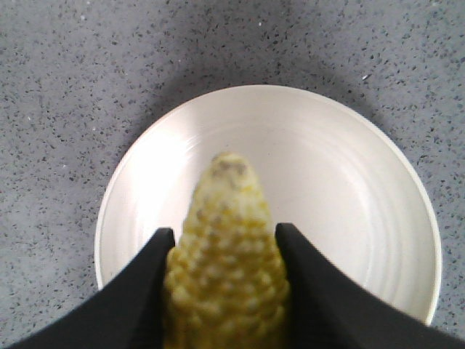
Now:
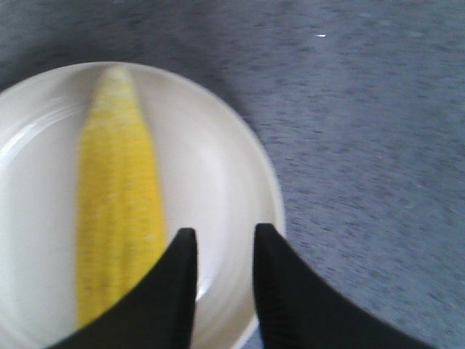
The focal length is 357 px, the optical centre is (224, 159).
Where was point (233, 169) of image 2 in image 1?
[372, 189]
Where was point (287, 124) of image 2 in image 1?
[434, 143]
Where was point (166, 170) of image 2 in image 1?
[301, 186]
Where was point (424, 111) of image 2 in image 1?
out of view
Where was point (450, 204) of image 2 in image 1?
out of view
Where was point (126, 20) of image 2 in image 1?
[267, 42]
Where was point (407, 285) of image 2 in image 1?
out of view
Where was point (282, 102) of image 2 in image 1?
[429, 119]
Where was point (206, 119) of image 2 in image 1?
[346, 137]
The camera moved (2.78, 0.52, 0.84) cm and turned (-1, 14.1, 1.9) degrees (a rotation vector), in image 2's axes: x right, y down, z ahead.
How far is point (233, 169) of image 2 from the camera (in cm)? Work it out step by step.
In image 1: (372, 189)
Lens distortion: small
Without the rotation = (372, 189) rotated by (1, -14.1, -1.9) degrees = (277, 178)
Parallax in x = 277 - 233 = 44 px
Pixels from centre = 277 - 224 = 53 px
Depth = (focal length * move right - pixels from centre * move ahead) / parallax = (357 * 2.78 - 53 * 0.84) / 44 = (992.46 - 44.52) / 44 = 947.94 / 44 = 21.5 cm
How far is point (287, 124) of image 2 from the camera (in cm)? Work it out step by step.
In image 1: (434, 143)
Lens distortion: small
Without the rotation = (434, 143) rotated by (1, -14.1, -1.9) degrees = (328, 134)
Parallax in x = 328 - 287 = 41 px
Pixels from centre = 328 - 224 = 104 px
Depth = (focal length * move right - pixels from centre * move ahead) / parallax = (357 * 2.78 - 104 * 0.84) / 41 = (992.46 - 87.36) / 41 = 905.1 / 41 = 22.1 cm
